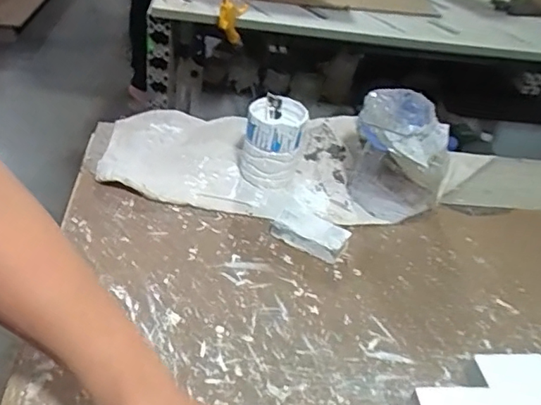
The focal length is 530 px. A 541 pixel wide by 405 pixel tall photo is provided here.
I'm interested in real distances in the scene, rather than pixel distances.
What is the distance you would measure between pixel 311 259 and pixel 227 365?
0.152 m

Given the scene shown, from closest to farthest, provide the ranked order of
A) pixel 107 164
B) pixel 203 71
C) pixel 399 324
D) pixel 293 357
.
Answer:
pixel 293 357 < pixel 399 324 < pixel 107 164 < pixel 203 71

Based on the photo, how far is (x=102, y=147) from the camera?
650 millimetres

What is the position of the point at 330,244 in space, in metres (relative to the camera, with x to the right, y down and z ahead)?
(0.058, 0.041, 0.526)

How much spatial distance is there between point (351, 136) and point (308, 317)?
0.299m

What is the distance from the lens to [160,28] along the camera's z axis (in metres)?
1.261

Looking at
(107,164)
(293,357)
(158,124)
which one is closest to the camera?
(293,357)

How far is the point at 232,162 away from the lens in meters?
0.650

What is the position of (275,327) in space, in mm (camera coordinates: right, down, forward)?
(4, 108, 459)

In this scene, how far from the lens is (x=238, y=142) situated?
681 millimetres

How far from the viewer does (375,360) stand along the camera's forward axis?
44.7 centimetres

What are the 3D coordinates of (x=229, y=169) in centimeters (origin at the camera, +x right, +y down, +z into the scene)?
(-4.9, -4.0, 64.1)

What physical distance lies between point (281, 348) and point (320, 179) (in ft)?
0.826

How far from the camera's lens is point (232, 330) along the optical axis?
1.465 ft

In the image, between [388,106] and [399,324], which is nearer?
[399,324]

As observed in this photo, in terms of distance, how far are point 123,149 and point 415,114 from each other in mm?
337

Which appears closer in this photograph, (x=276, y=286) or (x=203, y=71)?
(x=276, y=286)

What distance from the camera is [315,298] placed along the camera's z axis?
0.493 meters

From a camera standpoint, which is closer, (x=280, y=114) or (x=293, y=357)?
(x=293, y=357)

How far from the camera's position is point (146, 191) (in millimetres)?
565

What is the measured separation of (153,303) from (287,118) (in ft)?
0.927

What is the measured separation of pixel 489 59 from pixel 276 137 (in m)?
0.927

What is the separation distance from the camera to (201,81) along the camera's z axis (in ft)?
5.525
